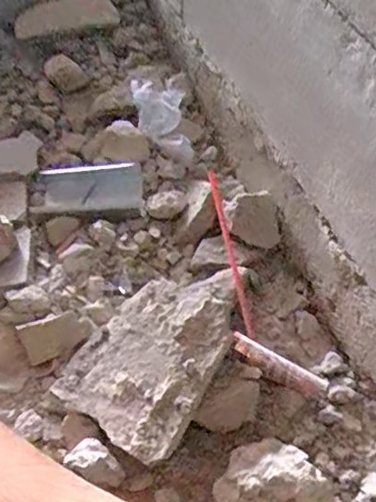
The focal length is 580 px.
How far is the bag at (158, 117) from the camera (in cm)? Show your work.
Opposite edges: (170, 80), (183, 163)
True span ≈ 12.2 cm
Span in pixels = √((183 − 170)² + (163 − 80)²) = 84 px
Depth = focal length × true span / span in pixels = 580 × 12.2 / 84 = 84.2 cm
